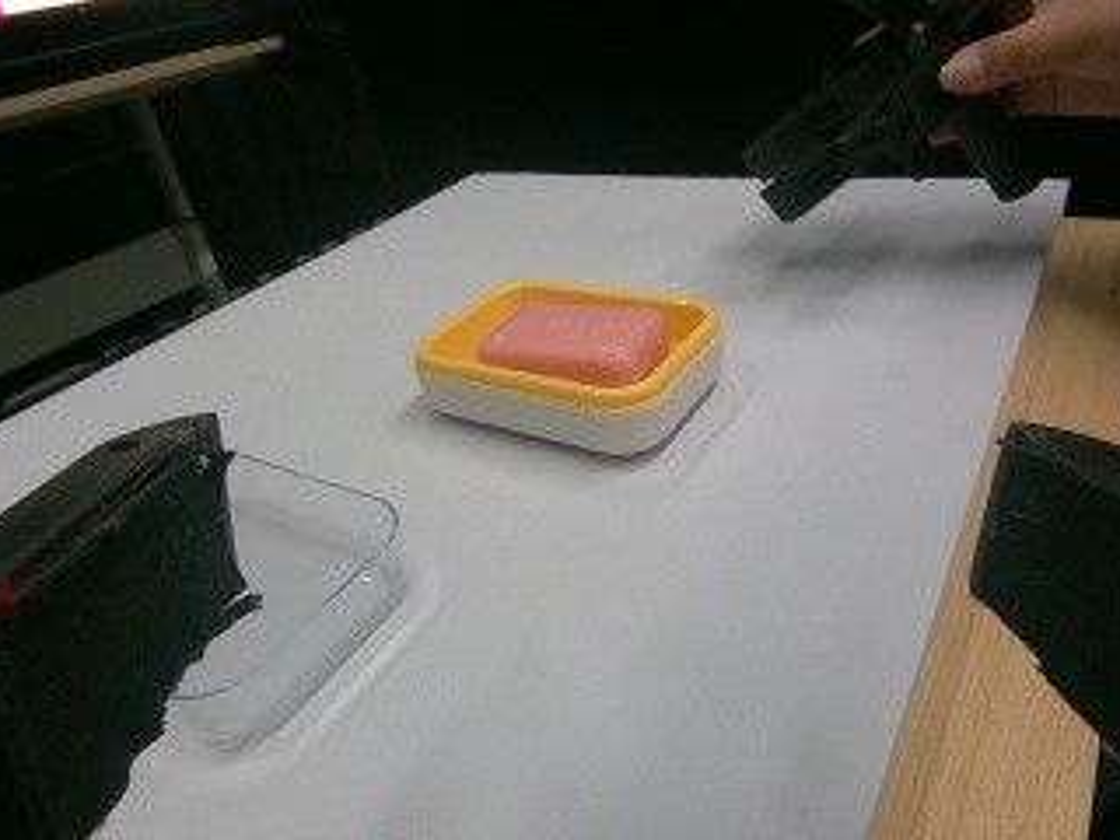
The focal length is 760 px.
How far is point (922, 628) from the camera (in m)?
0.228
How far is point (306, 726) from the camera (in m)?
0.235
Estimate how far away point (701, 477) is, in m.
0.306
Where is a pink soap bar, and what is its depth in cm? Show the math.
Position in the image: (586, 341)
Edge pixels: (484, 339), (666, 346)
Span in pixels = √((666 - 484)² + (346 - 339)²) = 182 px
Physical span ≈ 8.2 cm
Depth = focal length · physical span / span in pixels = 760 · 8.2 / 182 = 34.2 cm
